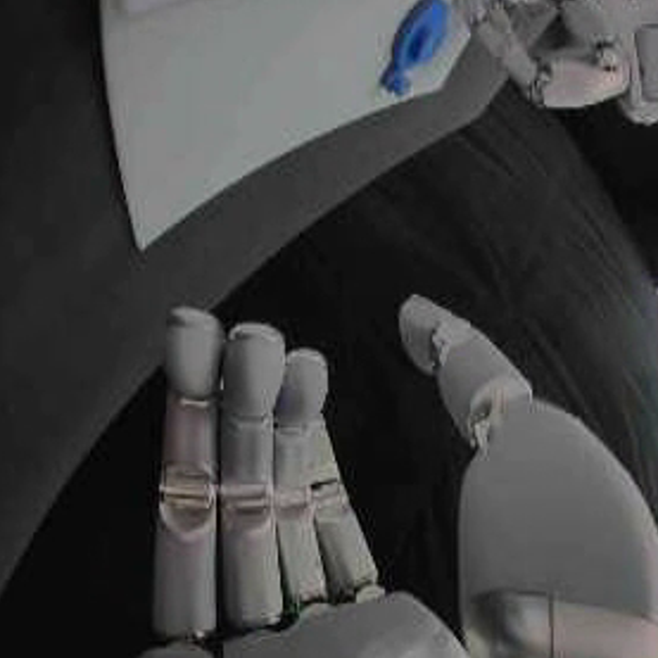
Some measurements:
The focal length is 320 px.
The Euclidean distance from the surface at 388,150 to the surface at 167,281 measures 13.4 inches.
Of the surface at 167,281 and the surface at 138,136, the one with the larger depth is the surface at 167,281.
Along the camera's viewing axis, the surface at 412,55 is 9.5 inches out.
